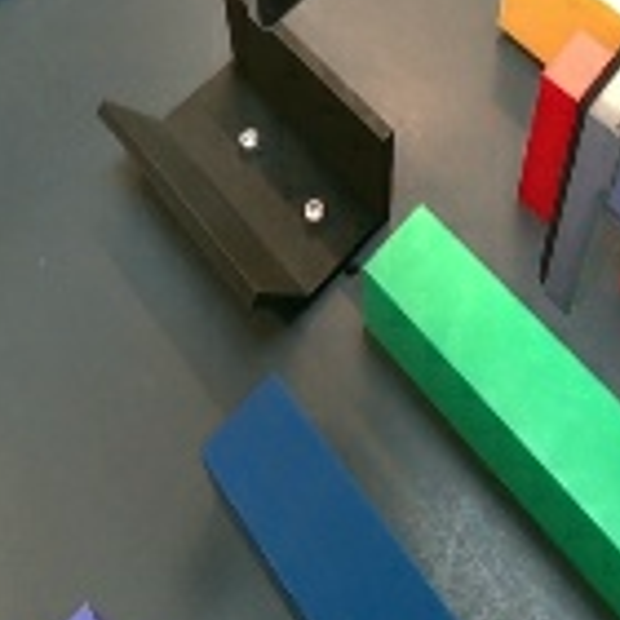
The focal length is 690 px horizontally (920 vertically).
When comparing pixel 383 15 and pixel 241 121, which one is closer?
pixel 241 121

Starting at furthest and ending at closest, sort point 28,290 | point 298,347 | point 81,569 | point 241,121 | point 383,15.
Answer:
1. point 383,15
2. point 241,121
3. point 28,290
4. point 298,347
5. point 81,569

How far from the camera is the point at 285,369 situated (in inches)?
12.63

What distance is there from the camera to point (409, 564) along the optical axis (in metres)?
0.245

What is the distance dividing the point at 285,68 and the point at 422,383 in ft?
0.450

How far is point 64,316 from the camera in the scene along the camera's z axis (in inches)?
13.44

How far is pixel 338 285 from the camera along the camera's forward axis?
1.103ft

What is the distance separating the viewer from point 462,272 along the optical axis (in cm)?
29.1

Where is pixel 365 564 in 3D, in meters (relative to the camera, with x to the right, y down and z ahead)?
(0.020, 0.067, 0.246)

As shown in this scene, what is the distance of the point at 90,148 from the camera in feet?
1.254

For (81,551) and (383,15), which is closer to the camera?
(81,551)

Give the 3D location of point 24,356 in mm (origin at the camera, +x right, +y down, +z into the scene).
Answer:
(-131, 16, 334)

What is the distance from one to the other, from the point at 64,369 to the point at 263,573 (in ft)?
0.391

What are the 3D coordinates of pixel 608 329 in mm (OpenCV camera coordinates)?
(141, 7, 315)

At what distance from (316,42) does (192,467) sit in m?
0.204

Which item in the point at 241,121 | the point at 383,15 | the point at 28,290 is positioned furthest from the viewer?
the point at 383,15

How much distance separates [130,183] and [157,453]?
0.387 feet

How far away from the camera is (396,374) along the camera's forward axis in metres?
0.315

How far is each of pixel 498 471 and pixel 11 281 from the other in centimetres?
24.1

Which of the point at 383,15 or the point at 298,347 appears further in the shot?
the point at 383,15

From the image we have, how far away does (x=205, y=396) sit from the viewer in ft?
1.045

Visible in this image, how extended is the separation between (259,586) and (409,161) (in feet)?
0.586

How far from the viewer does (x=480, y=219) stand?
346mm
